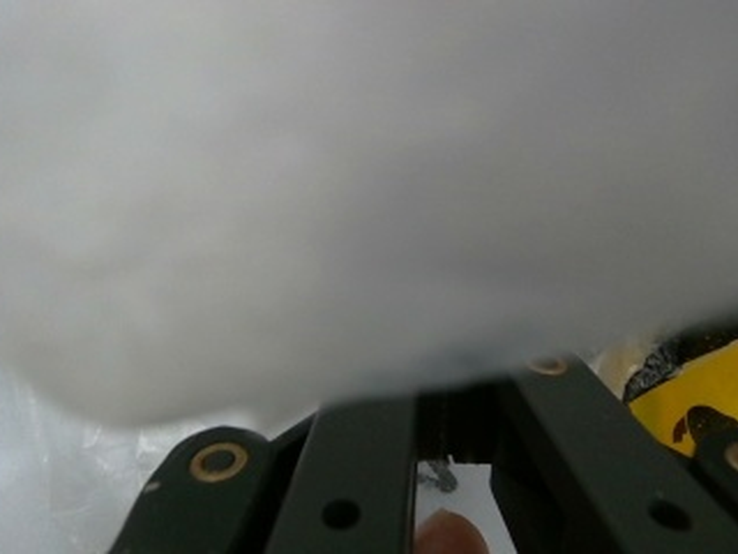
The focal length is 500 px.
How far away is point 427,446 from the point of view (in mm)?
80

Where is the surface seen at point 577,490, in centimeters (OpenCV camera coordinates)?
(2.2, 2.3, 5.3)

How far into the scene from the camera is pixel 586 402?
6.6cm

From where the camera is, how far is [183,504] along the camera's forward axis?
5.5cm

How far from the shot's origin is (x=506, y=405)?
0.073 meters

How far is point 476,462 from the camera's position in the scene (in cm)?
8.3

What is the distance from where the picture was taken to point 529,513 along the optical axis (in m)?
0.067

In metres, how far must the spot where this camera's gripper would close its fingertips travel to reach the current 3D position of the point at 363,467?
0.059

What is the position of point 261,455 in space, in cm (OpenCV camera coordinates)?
(-1.3, 2.2, 6.2)

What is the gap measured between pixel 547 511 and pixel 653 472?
0.015 m

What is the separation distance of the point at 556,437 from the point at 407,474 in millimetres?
19

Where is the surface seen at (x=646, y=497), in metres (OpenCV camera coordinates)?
(0.028, 0.022, 0.050)

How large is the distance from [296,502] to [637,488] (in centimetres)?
3.6

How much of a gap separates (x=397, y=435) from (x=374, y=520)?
14 millimetres

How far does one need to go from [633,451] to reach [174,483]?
0.174ft

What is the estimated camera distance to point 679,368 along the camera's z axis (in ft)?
0.308

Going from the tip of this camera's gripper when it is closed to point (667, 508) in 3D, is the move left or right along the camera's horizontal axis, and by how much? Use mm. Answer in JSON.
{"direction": "right", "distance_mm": 18}

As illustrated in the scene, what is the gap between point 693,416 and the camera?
0.304 feet

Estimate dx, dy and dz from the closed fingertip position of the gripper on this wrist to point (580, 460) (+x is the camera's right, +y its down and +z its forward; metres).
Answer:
(0.011, 0.013, -0.058)

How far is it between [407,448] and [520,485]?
0.070 ft

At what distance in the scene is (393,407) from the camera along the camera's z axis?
70mm
